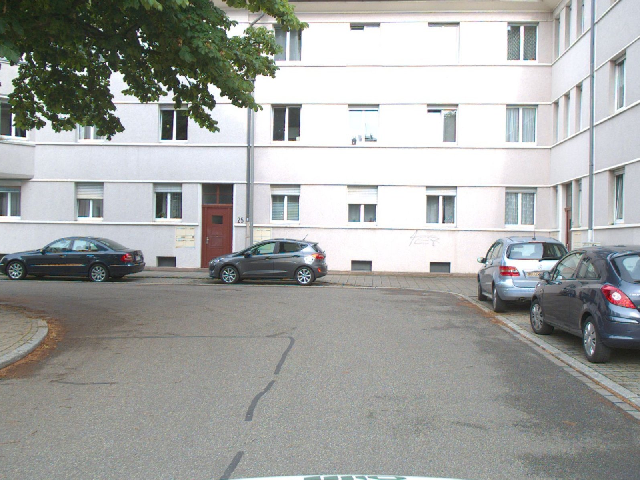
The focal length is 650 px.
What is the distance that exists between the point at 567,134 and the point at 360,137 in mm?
7679

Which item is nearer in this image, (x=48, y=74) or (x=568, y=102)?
(x=48, y=74)

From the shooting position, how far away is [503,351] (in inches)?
354

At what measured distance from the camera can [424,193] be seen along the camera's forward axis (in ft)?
81.8

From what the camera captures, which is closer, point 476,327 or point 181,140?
point 476,327

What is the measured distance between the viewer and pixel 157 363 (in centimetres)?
804

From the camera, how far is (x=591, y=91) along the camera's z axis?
19.8 meters

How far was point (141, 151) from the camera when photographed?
1011 inches

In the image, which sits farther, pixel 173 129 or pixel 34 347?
pixel 173 129

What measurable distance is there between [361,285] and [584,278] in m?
12.5

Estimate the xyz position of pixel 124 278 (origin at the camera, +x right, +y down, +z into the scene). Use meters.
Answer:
(-7.05, 1.33, 23.33)

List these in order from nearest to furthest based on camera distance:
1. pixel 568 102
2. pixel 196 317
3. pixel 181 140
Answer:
pixel 196 317, pixel 568 102, pixel 181 140

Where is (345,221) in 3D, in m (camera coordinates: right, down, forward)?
(0.97, -0.70, 25.14)

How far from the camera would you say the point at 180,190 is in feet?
84.5

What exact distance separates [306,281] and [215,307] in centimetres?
757

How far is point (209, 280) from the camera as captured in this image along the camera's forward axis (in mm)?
22556

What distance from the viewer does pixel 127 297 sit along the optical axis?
16.4 metres

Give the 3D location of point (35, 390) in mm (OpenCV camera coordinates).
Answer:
(-2958, 1492, 6721)

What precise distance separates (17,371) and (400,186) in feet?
61.5

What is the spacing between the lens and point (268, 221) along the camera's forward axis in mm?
25373

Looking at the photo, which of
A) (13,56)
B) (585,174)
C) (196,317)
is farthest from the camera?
(585,174)

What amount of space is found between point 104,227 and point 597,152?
59.8 ft

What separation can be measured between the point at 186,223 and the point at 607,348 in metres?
19.0
